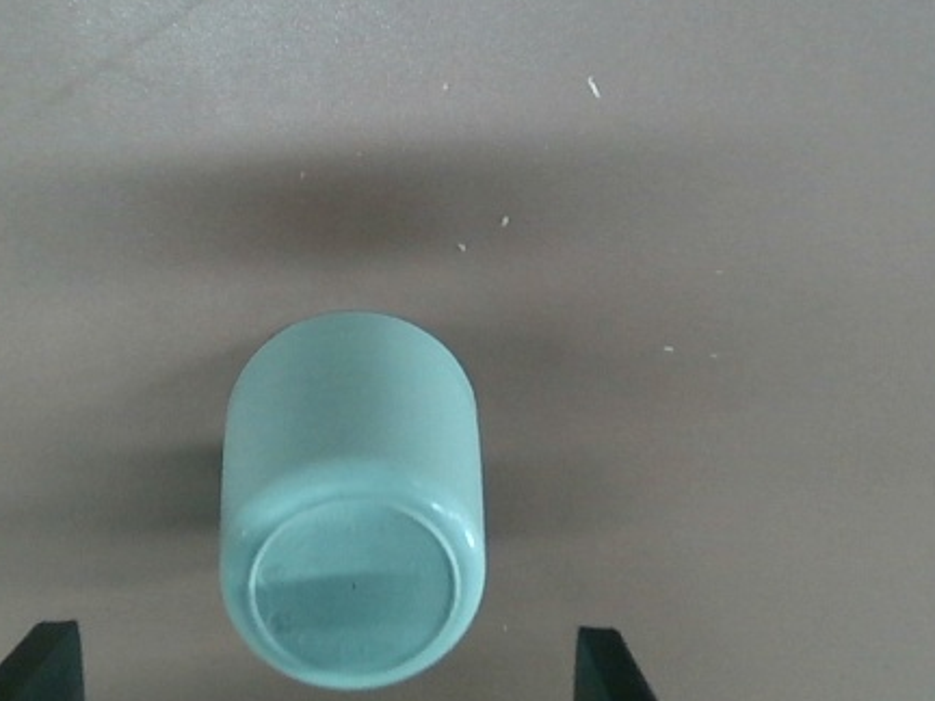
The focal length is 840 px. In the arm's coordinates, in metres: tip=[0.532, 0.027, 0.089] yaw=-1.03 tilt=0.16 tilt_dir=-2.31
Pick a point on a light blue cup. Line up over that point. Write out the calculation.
Light blue cup: pixel (351, 522)
Spot straight below the gripper: (337, 614)
Gap right in the image ≈ 0.004 m
Gap up in the image ≈ 0.022 m
Image right, in the arm's axes = (cos(yaw), sin(yaw)) = (cos(-1.03), sin(-1.03)) = (0.515, -0.857)
Image up, in the arm's axes = (-sin(yaw), cos(yaw)) = (0.857, 0.515)
Move = gap right * image right + gap up * image up = 0.004 * (0.515, -0.857) + 0.022 * (0.857, 0.515) = (0.021, 0.008) m
New position = tip + move = (0.532, 0.027) + (0.021, 0.008) = (0.553, 0.035) m
Length of the move = sqrt(0.021^2 + 0.008^2) = 0.022 m
Already lined up (within 0.02 m)? 0.022 >= 0.02, so no
